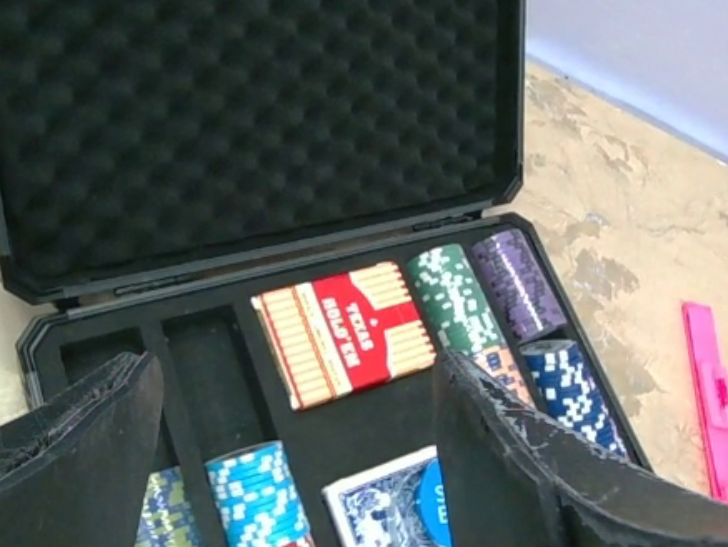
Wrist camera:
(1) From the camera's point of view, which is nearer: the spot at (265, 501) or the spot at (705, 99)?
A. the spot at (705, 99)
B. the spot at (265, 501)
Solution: B.
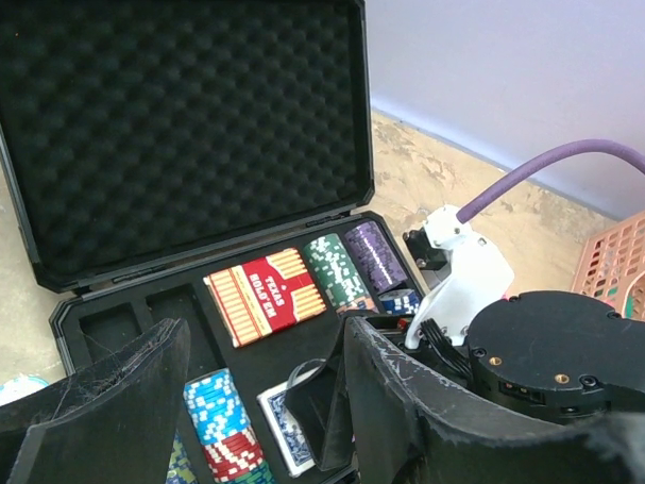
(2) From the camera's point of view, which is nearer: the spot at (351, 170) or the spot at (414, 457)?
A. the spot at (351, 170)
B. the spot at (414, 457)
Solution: B.
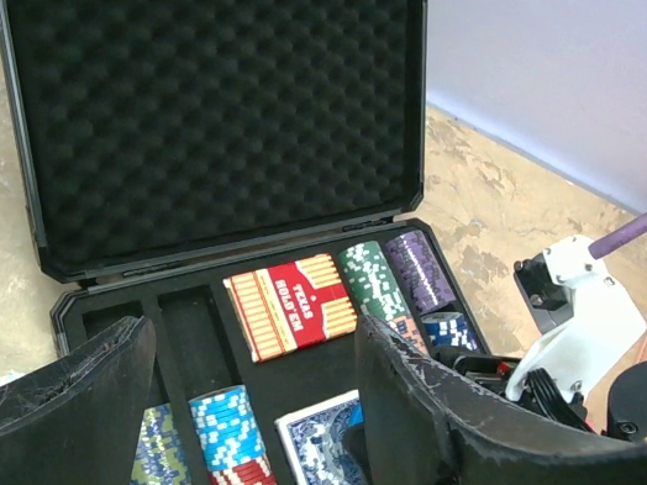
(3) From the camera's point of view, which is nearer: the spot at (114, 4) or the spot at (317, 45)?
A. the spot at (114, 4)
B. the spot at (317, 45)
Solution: A.
